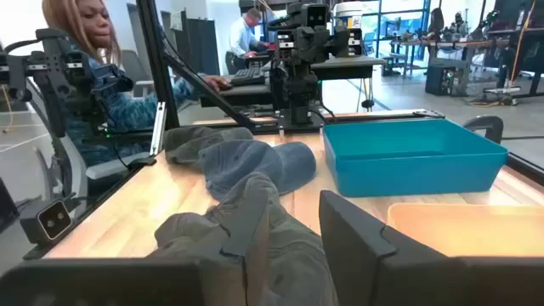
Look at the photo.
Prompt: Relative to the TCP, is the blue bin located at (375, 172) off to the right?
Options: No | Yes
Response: Yes

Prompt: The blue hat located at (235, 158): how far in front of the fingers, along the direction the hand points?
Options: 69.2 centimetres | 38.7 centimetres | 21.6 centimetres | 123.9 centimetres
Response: 38.7 centimetres

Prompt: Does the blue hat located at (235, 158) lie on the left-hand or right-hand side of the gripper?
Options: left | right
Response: left

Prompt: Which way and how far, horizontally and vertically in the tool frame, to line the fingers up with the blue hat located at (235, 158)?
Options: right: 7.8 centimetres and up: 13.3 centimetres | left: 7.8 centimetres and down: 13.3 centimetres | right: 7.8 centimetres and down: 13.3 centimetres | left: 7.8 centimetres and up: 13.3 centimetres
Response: left: 7.8 centimetres and down: 13.3 centimetres

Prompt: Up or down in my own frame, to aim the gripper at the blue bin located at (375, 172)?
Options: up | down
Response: down

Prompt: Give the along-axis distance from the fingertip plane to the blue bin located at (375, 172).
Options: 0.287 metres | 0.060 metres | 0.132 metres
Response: 0.287 metres

